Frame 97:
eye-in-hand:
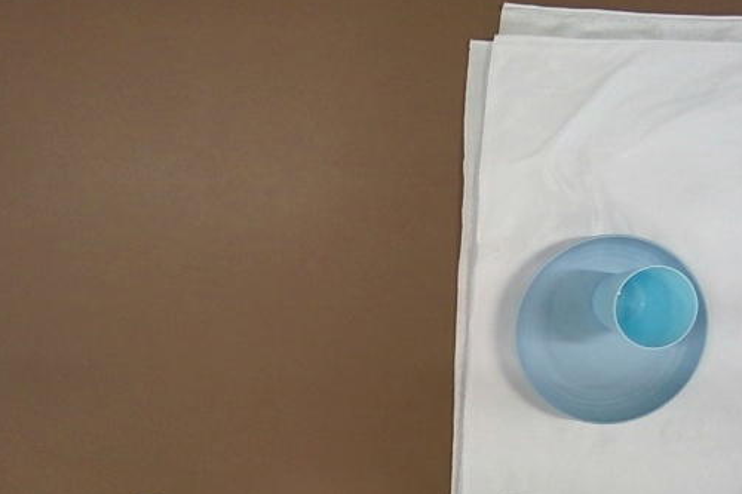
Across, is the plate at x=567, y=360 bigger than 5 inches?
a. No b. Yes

b.

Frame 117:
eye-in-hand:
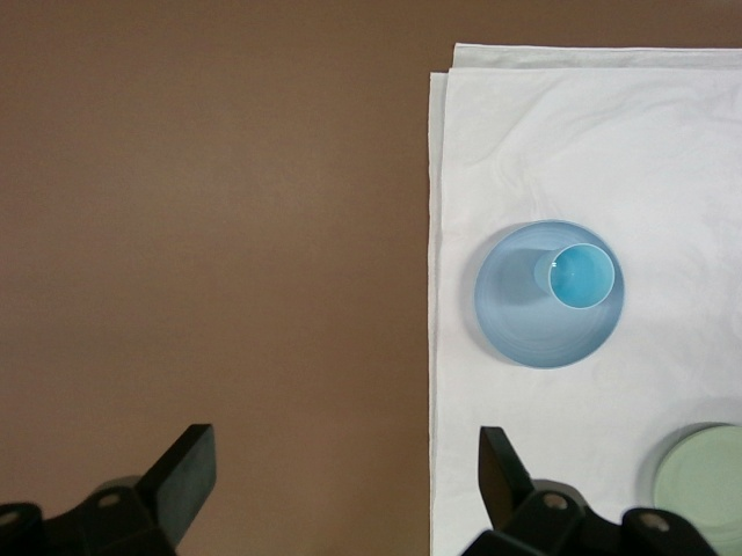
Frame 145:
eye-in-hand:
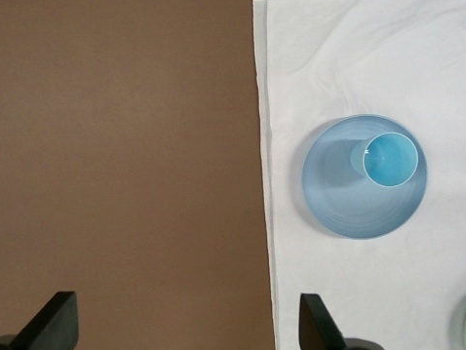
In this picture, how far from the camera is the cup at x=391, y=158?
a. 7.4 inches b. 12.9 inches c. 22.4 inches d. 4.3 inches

c.

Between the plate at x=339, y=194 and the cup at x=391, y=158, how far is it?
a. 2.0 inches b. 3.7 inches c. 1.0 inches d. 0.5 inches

b.

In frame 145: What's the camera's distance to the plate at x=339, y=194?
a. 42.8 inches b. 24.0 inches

b.

